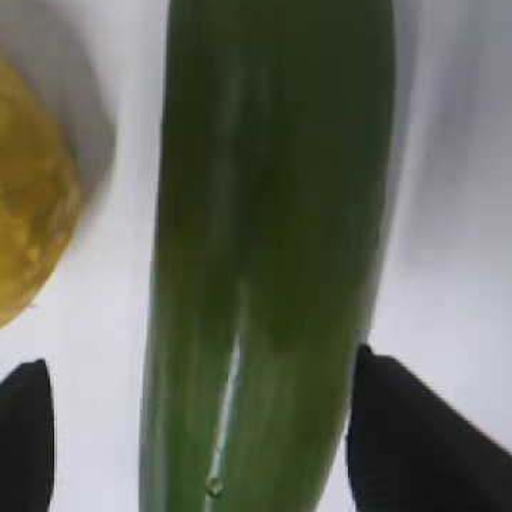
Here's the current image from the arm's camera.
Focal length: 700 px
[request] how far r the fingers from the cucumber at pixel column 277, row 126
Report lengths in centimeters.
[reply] 5.1 centimeters.
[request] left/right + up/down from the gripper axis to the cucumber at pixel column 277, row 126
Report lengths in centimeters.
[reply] Right by 1.4 centimeters and up by 4.3 centimeters.
